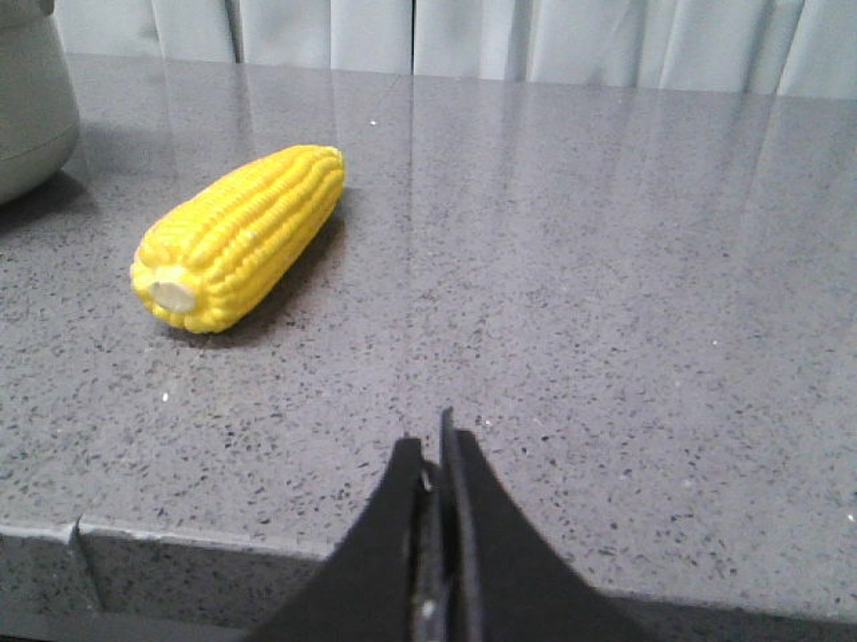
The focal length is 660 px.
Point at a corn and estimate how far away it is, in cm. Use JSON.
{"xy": [216, 254], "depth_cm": 25.1}
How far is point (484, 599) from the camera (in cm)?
6.8
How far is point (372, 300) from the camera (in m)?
0.302
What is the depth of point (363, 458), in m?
0.215
